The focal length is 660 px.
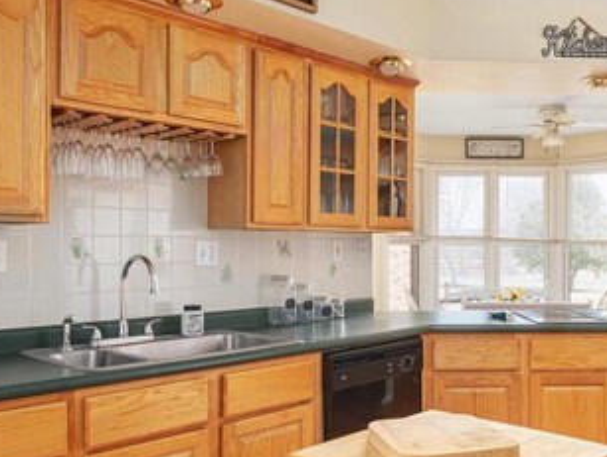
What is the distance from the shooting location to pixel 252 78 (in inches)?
111

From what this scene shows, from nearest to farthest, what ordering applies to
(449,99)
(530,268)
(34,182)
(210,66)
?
(34,182), (210,66), (449,99), (530,268)

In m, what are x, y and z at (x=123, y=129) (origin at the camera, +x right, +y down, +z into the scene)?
(-0.68, -0.38, 2.68)

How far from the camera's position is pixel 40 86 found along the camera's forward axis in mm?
2209

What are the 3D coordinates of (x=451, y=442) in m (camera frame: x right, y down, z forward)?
(0.31, 0.45, 1.33)

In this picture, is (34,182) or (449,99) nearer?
(34,182)

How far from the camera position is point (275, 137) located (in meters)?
2.90

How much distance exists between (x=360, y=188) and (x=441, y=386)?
1.03 meters

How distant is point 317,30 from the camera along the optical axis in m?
2.78

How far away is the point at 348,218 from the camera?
10.6 feet

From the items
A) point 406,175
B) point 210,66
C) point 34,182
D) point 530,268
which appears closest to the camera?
point 34,182

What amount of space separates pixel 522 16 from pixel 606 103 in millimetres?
2310

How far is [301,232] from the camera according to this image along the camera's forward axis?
3.30 meters

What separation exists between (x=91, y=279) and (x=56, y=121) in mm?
600

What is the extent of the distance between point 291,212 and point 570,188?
4.28 metres

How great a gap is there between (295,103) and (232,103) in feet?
1.19

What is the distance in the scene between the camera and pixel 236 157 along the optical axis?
2860 mm

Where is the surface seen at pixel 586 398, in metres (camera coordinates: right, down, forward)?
(1.33, 0.80, 2.93)

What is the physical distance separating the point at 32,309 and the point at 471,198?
486cm

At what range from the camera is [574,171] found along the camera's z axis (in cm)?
625

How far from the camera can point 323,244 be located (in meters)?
3.50

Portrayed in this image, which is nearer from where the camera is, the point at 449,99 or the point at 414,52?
the point at 414,52

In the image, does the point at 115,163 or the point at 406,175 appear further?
the point at 406,175
